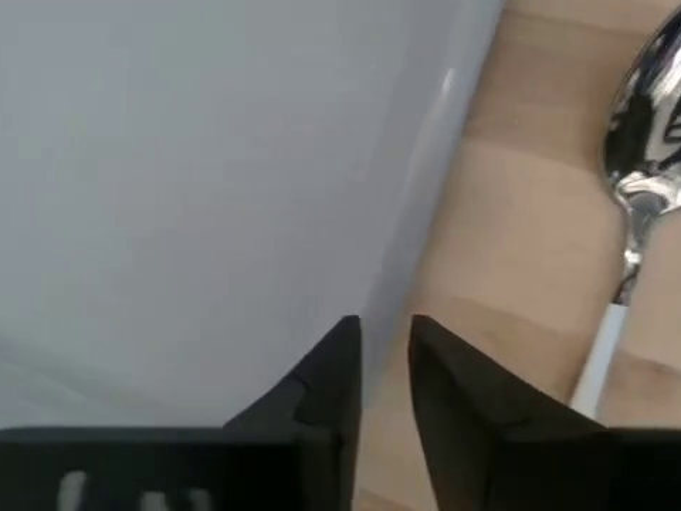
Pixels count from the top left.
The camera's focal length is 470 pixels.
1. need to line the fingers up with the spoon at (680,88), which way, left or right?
Right
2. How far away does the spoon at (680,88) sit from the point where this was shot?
Approx. 11.5cm
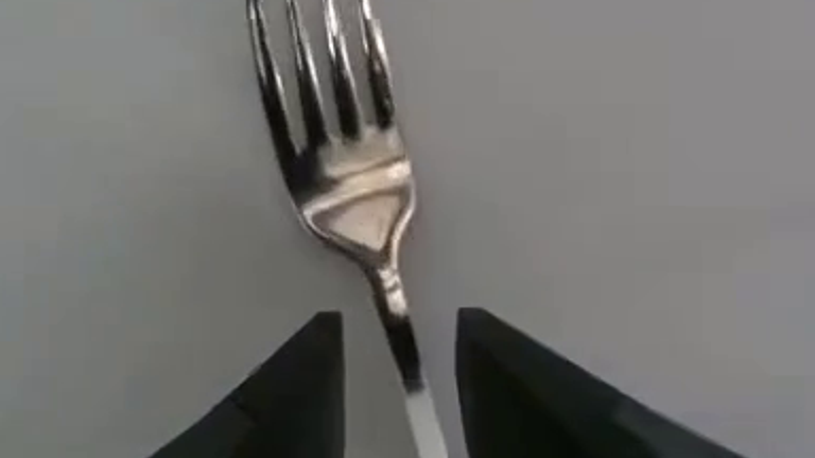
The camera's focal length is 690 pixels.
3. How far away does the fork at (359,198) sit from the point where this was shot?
Approx. 10.6cm
